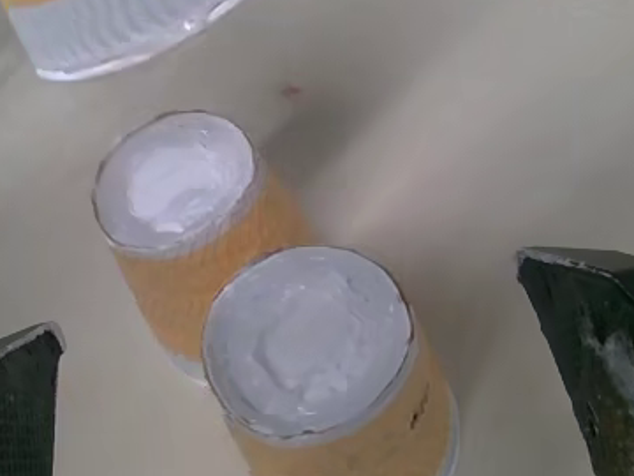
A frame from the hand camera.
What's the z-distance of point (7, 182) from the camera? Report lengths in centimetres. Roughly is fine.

Approximately 32 centimetres

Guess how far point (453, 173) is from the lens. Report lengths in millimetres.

Approximately 291 millimetres

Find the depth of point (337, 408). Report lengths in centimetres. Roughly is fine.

Approximately 16 centimetres

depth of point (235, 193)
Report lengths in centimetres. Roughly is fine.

Approximately 19 centimetres

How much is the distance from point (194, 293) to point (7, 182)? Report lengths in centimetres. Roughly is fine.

Approximately 17 centimetres

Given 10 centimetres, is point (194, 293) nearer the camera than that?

Nope

